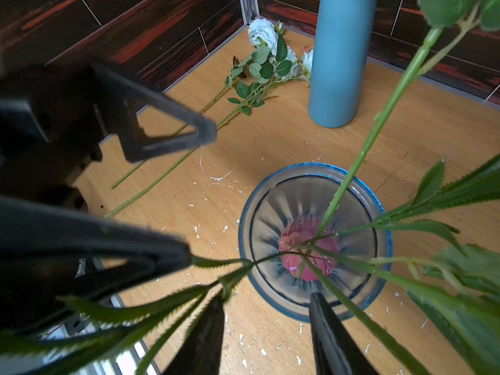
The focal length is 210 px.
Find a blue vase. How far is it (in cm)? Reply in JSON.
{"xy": [344, 26], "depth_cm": 29.7}
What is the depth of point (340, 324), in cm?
7.1
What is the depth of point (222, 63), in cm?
59.8
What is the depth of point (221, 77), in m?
0.572
